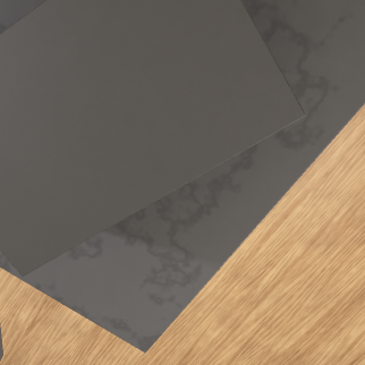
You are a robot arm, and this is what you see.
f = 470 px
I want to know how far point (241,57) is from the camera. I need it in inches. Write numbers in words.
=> Eleven inches
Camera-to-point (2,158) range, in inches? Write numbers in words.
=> Eleven inches
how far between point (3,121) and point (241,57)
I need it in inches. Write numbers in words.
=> Six inches
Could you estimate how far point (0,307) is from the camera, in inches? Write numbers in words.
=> Forty-nine inches
